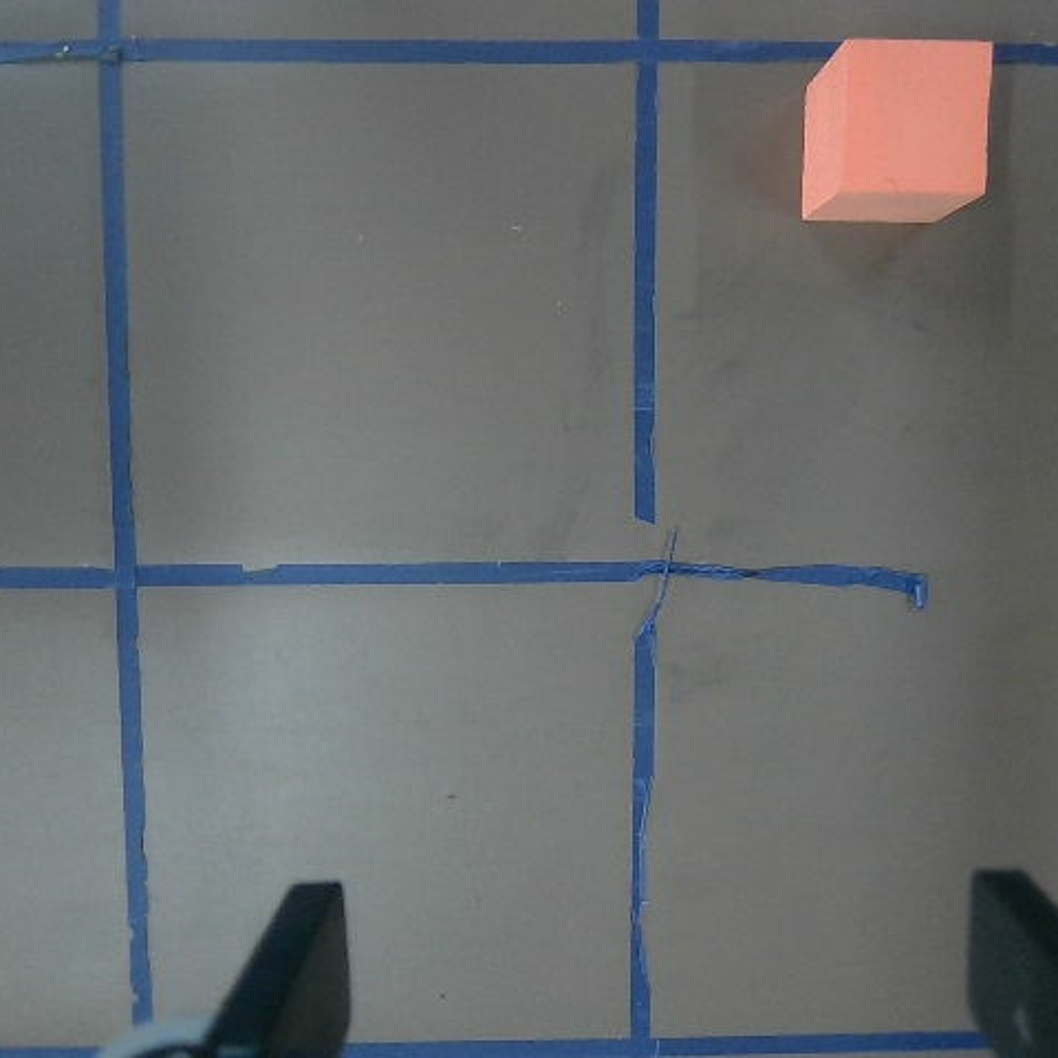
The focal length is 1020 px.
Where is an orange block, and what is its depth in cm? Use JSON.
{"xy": [895, 109], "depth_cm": 41.3}
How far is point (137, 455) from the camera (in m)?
0.475
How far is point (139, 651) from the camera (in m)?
0.483
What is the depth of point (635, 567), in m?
0.486
